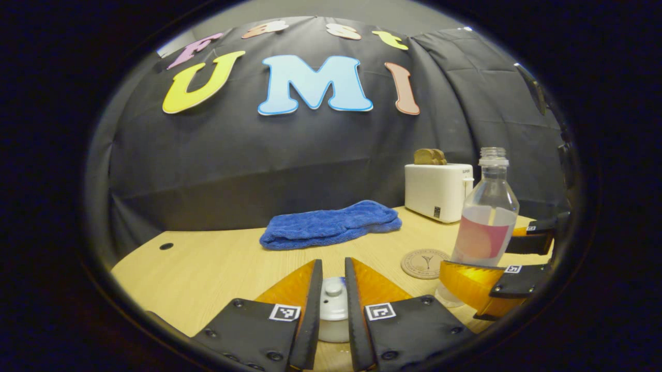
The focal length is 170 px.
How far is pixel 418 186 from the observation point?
47.1cm

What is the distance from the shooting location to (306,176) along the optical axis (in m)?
0.51

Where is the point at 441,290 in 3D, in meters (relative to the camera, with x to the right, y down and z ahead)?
(0.125, 0.128, 0.123)

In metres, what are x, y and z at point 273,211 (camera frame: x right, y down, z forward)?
(-0.184, 0.072, 0.502)

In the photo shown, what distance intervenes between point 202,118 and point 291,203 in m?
0.47

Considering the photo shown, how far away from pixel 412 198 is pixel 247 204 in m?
0.55

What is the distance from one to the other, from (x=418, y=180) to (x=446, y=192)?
0.12 m

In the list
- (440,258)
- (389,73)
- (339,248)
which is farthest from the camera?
(389,73)

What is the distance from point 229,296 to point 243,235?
0.946 feet

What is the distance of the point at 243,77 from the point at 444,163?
756mm

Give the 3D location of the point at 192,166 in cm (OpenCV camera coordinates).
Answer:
(-46.0, -9.7, 39.8)

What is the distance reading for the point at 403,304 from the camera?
6.1 centimetres

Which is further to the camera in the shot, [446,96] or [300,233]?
[446,96]

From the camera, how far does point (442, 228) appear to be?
355 mm

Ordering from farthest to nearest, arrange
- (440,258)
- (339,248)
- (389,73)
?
(389,73) > (339,248) > (440,258)

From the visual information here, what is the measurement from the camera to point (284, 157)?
1.571 ft

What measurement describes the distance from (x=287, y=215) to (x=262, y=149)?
0.24m

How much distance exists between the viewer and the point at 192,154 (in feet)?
1.29

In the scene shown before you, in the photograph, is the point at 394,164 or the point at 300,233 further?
the point at 394,164

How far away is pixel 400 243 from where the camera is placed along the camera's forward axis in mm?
331

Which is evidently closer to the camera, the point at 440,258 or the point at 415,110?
the point at 440,258

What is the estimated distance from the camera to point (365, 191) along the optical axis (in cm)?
56.0

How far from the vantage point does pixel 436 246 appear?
0.28m
